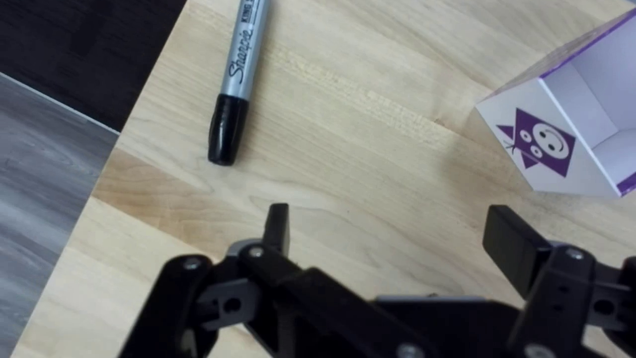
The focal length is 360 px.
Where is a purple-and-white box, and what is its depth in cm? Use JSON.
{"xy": [559, 115], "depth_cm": 20.0}
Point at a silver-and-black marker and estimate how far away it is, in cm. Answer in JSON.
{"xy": [232, 101], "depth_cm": 25.6}
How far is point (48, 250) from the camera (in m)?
1.110
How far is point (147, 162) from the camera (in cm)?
27.8
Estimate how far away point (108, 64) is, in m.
1.078
